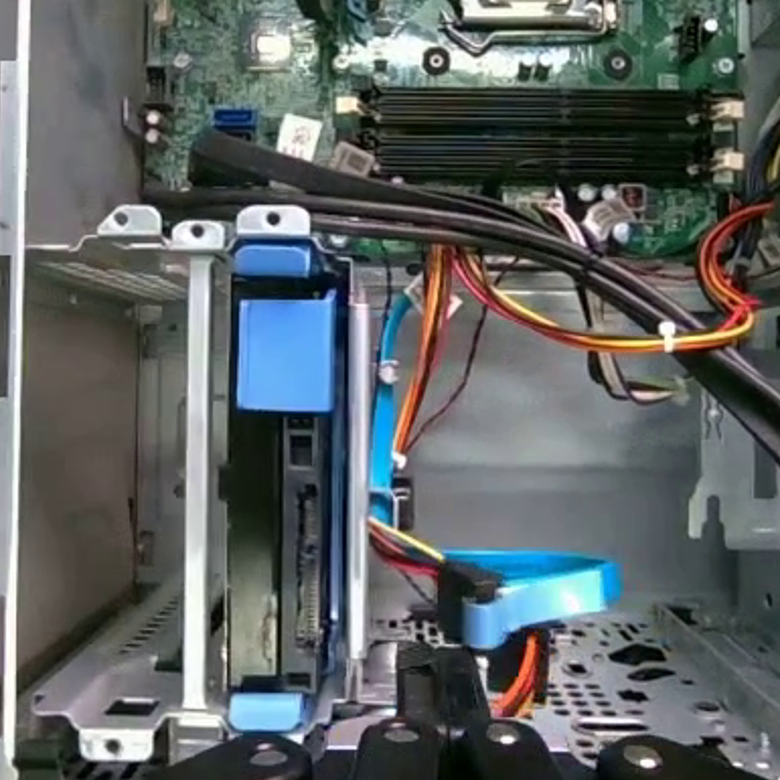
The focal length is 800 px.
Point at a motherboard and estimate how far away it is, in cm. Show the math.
Pixel: (466, 29)
Edge pixels: (148, 61), (738, 61)
Size in the image = 738 − 148 = 590 px
Physical size ≈ 24.3 cm
Depth = focal length × physical size ÷ size in the image = 800 × 24.3 ÷ 590 = 32.9 cm
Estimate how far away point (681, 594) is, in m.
0.340
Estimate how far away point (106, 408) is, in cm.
30.2
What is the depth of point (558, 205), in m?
0.306
